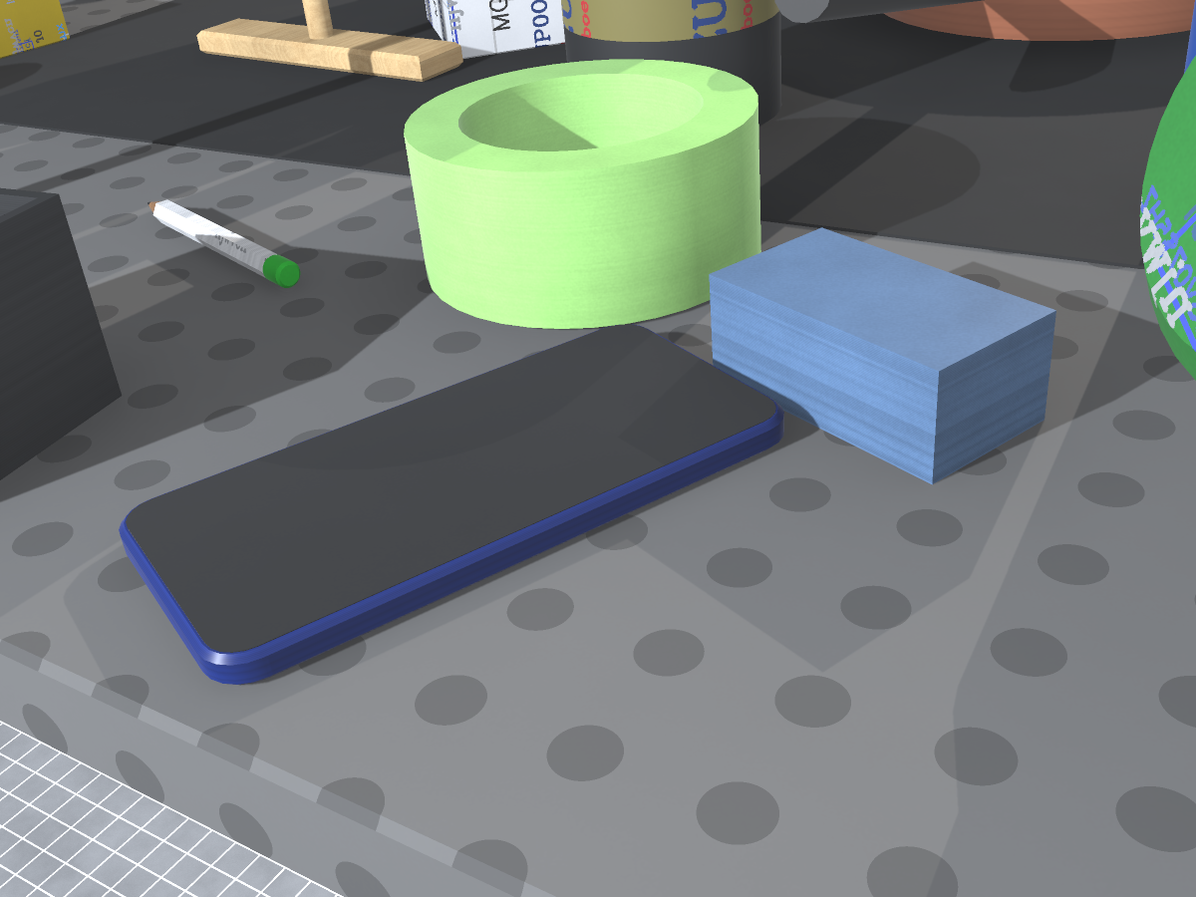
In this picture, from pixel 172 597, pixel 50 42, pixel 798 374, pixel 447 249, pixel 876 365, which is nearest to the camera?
pixel 172 597

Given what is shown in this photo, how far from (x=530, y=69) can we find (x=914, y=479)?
0.221 meters

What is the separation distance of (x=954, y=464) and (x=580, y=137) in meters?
0.202

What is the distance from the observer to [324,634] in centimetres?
26.6

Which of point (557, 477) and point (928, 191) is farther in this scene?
point (928, 191)

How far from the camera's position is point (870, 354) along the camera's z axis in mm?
303

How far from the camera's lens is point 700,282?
0.389m

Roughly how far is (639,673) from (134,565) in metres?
0.123

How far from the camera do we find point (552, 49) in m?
0.653

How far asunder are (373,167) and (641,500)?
0.272 metres

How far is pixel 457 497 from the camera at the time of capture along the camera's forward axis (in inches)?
11.82

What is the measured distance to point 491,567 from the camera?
284mm

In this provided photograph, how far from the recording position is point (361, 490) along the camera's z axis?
12.05 inches

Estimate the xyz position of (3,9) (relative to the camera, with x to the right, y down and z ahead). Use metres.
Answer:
(-0.329, -0.243, 0.727)

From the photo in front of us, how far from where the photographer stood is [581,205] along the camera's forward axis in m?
0.365

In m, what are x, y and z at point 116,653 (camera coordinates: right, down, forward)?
(-0.101, 0.043, 0.275)

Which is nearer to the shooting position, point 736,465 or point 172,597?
point 172,597
